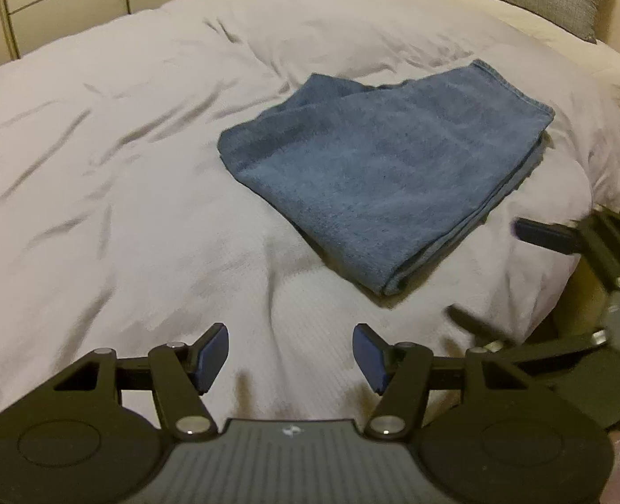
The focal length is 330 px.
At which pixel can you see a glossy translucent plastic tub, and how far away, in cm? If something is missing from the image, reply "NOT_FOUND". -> NOT_FOUND
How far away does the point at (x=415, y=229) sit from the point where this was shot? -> 24 centimeters
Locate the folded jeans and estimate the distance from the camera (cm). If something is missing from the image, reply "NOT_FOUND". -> (x=386, y=162), 30 centimeters
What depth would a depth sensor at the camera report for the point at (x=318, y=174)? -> 28 centimeters
